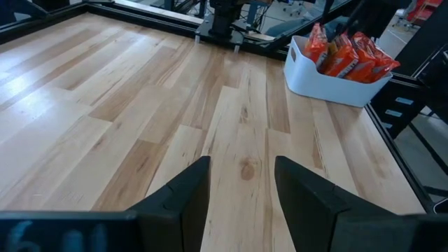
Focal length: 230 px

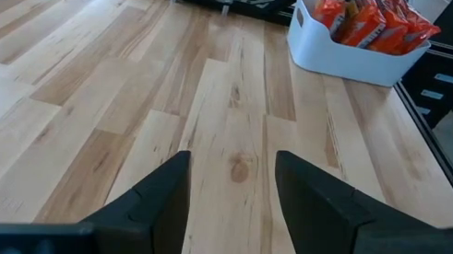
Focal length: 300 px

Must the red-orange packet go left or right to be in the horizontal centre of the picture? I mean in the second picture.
left
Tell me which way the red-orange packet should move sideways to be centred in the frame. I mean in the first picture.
left
